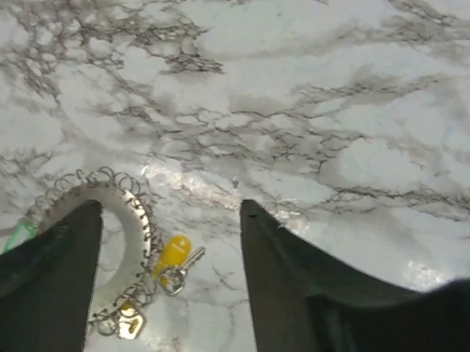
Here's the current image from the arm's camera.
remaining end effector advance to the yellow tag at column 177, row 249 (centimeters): 10.6
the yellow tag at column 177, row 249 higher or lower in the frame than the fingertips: lower
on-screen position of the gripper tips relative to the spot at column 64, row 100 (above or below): below
